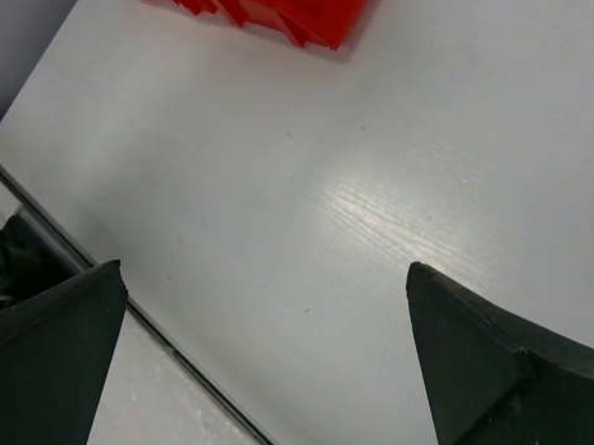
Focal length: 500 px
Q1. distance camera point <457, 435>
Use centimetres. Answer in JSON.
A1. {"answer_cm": 10.7}

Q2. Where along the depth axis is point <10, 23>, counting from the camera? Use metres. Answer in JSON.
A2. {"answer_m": 0.695}

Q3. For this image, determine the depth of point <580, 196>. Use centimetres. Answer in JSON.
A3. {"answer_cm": 39.2}

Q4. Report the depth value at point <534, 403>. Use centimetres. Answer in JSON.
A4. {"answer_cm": 7.5}

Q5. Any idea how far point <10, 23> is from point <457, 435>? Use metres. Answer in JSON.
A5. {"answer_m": 0.806}

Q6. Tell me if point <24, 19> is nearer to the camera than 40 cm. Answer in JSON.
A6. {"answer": false}

